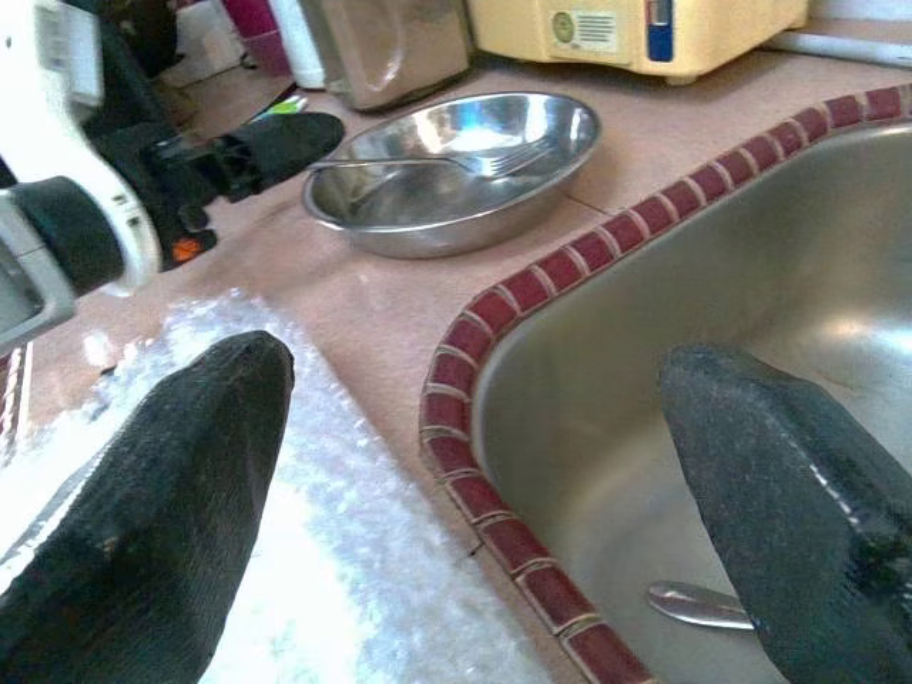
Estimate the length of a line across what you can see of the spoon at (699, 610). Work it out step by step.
True span ≈ 2.0 cm
Endpoints: (696, 626), (705, 587)
Apparent span = √((705 − 696)² + (626 − 587)²) = 40 px
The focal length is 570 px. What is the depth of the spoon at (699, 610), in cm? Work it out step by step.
Depth = focal length × true span ÷ apparent span = 570 × 2.0 ÷ 40 = 28.5 cm
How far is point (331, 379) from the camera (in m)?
0.20
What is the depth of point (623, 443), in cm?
32.9
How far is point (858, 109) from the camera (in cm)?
30.0
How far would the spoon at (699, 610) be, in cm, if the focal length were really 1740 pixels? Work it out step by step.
Depth = focal length × true span ÷ apparent span = 1740 × 2.0 ÷ 40 = 87.0 cm
